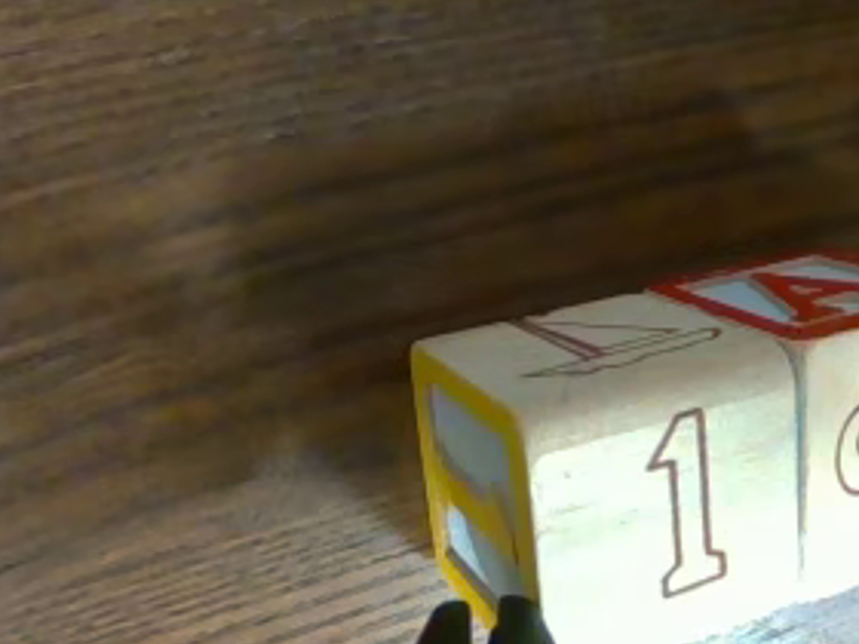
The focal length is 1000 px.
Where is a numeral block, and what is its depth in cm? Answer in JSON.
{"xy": [602, 409], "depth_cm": 9.2}
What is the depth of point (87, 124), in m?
0.097
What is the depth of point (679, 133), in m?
0.125
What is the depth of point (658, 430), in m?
0.093
